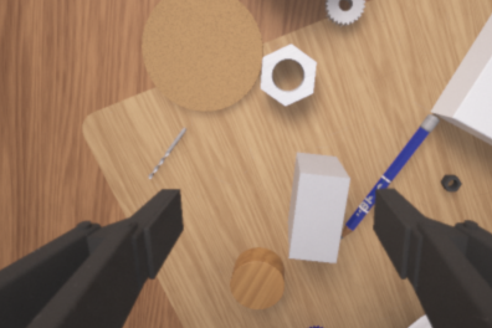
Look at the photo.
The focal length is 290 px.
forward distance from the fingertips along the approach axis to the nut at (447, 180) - 9.1 cm.
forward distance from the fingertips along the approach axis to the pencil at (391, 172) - 8.9 cm.
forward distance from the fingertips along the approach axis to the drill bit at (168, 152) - 9.7 cm.
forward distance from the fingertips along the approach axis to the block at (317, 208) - 4.7 cm.
